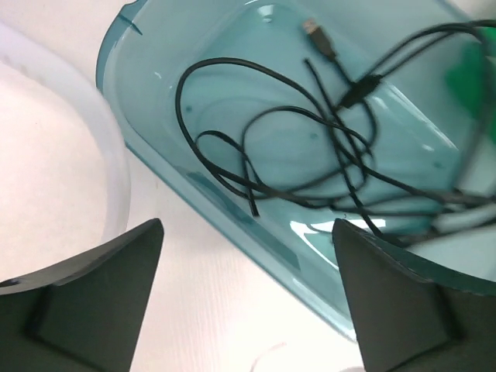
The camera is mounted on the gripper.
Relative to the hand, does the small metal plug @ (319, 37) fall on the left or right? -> Right.
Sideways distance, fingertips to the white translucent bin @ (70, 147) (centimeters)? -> Left 18.8cm.
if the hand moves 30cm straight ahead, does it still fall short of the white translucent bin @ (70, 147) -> No.
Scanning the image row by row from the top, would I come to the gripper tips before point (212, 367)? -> Yes.
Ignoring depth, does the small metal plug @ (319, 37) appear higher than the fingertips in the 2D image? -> Yes.
